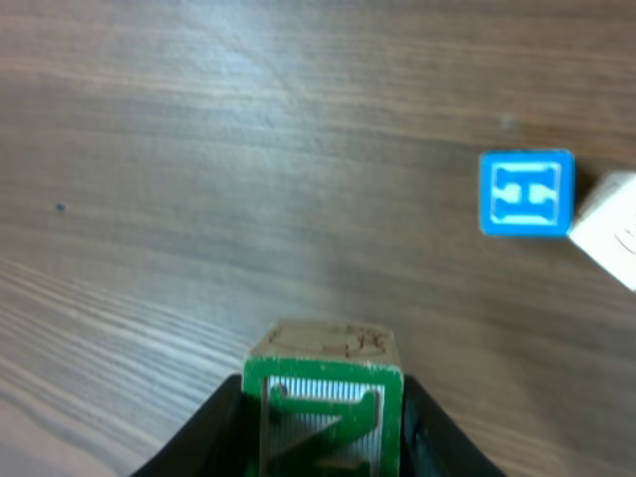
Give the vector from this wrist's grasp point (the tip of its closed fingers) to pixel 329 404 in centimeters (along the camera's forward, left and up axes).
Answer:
(-1.5, -0.1, 0.4)

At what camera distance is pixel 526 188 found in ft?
0.50

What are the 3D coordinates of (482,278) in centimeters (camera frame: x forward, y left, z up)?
(19.3, -7.4, -1.8)

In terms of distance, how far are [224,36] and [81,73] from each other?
0.322 ft

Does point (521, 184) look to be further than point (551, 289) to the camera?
No

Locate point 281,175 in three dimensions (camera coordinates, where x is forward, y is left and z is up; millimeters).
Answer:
(218, 18, 32)

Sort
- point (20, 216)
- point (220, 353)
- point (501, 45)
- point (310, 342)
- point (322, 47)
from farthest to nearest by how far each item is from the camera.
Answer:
point (20, 216), point (220, 353), point (322, 47), point (501, 45), point (310, 342)

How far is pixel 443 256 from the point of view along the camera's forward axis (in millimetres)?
197

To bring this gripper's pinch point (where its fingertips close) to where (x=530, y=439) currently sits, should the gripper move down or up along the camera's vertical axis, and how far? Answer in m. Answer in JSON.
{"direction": "down", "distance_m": 0.058}

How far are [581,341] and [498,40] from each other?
13.2cm

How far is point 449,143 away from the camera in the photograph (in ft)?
0.62

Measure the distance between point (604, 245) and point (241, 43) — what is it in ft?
0.60

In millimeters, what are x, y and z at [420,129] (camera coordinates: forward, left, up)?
(192, -46, 49)

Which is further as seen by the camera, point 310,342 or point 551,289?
point 551,289

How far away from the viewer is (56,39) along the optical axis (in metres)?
0.25

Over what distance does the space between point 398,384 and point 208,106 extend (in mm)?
190

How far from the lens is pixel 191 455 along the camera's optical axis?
60 mm

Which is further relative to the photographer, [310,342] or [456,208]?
[456,208]

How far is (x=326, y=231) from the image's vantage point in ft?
0.70

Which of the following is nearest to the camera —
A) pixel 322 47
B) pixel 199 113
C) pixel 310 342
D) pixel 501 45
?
pixel 310 342

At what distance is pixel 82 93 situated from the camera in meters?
0.25

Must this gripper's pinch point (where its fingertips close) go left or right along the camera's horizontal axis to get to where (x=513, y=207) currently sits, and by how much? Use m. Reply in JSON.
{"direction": "right", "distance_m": 0.071}

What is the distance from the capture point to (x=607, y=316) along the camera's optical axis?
17.8cm

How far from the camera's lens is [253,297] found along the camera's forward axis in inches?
9.26

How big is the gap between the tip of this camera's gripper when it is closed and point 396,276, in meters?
0.12

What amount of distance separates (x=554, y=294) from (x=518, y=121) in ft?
0.25

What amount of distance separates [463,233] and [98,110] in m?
0.21
